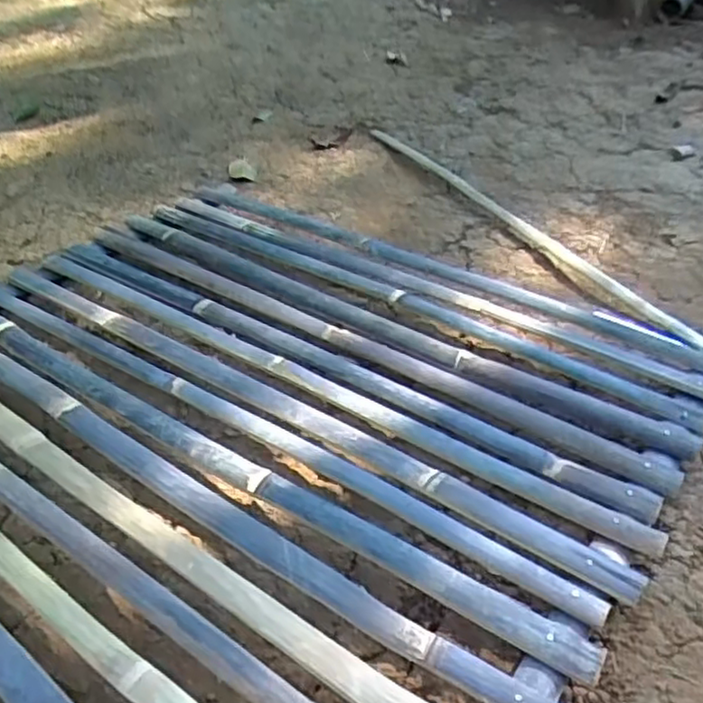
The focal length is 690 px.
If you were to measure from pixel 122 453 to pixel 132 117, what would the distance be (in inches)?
45.96

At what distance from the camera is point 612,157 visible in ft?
4.67

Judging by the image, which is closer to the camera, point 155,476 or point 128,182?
point 155,476

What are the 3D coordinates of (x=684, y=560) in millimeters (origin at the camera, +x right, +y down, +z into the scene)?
(307, 193, 633)

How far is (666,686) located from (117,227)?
1.02 meters

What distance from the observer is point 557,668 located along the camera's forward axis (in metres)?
0.54

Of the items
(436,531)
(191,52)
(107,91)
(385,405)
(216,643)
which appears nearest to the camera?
(216,643)

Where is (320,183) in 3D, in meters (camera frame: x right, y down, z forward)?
(-0.060, -0.322, 1.321)

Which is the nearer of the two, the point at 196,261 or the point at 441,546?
the point at 441,546

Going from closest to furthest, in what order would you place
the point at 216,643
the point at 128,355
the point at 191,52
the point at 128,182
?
the point at 216,643, the point at 128,355, the point at 128,182, the point at 191,52

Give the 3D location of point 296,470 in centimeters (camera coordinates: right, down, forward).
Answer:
(-6.0, 13.0, 75.3)

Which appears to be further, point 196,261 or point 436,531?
point 196,261

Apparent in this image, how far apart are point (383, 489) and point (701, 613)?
0.30 metres

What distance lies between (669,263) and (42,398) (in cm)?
92.1

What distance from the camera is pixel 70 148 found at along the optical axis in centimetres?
150.7

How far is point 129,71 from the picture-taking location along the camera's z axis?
6.176 ft

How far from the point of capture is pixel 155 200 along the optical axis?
127.8 centimetres

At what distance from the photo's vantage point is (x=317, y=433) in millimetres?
729

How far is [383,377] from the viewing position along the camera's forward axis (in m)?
0.81

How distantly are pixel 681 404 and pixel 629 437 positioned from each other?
0.08 meters

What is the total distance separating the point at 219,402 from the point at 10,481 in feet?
0.72

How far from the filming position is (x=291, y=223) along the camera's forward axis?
1.15 m

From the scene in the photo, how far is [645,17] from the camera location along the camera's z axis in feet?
7.78
